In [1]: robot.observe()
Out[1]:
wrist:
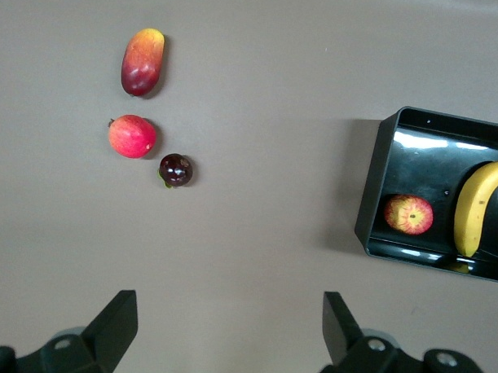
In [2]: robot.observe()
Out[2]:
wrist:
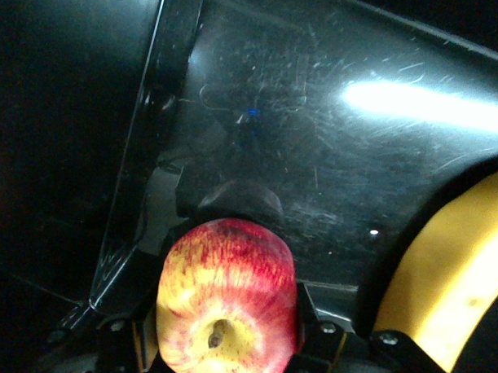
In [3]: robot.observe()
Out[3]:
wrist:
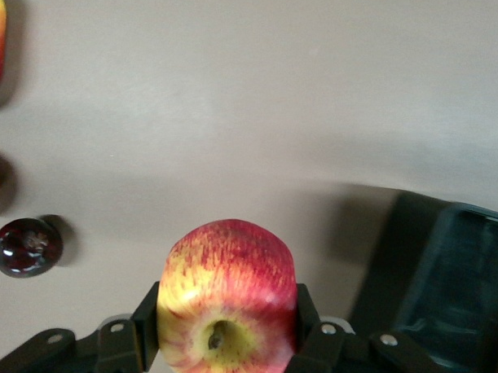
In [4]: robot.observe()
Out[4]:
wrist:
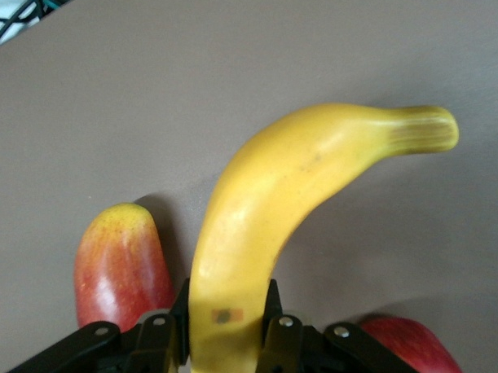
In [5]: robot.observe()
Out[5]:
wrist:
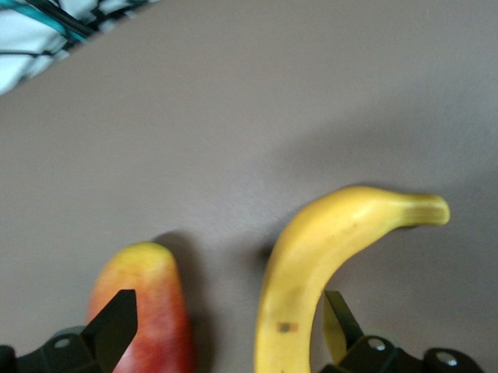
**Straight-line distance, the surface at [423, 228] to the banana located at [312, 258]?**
77mm

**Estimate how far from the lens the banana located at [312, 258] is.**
170mm

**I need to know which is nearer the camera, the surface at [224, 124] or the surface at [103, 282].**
the surface at [103, 282]

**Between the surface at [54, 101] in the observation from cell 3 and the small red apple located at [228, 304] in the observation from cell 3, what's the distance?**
309mm

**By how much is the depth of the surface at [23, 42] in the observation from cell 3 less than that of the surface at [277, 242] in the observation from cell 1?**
299mm

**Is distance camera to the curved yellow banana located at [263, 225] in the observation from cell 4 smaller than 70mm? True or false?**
false

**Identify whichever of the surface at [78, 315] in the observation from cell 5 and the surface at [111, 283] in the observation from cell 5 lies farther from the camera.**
the surface at [78, 315] in the observation from cell 5

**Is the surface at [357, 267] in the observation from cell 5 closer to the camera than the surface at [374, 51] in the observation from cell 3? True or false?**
true

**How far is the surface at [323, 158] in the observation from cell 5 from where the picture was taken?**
206mm

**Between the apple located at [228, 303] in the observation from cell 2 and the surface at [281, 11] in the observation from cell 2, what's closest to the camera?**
the apple located at [228, 303] in the observation from cell 2

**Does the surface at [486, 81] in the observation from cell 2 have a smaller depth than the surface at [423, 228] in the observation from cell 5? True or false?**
true

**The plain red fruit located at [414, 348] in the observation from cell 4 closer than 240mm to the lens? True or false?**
true

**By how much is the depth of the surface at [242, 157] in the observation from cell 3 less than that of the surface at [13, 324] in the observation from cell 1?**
342mm

